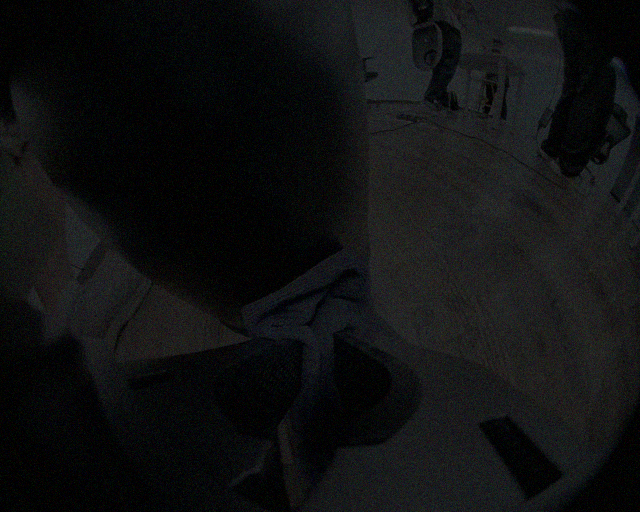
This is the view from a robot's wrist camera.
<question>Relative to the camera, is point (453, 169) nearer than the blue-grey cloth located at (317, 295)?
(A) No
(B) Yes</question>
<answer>(A)</answer>
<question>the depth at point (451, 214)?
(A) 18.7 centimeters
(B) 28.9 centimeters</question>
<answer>(A)</answer>
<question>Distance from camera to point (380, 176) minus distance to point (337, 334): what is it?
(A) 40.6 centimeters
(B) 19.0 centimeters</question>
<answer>(B)</answer>
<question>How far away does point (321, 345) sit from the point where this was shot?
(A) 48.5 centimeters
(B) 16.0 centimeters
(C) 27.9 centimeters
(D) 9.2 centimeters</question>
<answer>(D)</answer>
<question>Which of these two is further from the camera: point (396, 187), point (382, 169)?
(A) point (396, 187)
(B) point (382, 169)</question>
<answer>(B)</answer>
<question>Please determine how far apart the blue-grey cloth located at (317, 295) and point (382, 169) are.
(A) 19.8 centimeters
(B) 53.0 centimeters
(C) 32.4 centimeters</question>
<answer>(C)</answer>
